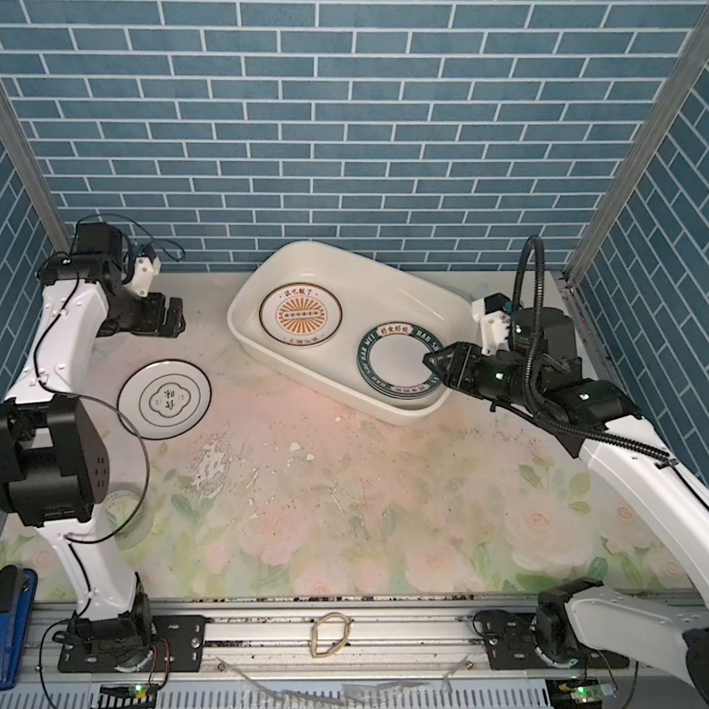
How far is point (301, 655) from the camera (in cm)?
74.5
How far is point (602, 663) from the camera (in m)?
0.734
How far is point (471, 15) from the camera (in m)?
0.831
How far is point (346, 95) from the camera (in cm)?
93.3
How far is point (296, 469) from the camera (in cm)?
92.8
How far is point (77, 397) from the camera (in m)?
0.503
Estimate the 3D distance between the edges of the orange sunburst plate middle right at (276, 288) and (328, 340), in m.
0.178
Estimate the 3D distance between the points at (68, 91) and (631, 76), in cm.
99.9
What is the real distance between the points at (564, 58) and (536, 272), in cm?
54.0
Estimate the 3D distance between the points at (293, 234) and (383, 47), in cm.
43.5
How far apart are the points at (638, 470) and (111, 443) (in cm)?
83.3
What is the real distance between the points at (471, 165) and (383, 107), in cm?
22.7
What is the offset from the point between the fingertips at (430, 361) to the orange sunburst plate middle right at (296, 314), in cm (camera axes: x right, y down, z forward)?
-21.4, -7.5, 34.1
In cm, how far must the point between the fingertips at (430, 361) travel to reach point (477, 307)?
11.1
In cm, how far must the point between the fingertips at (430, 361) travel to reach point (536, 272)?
25.9
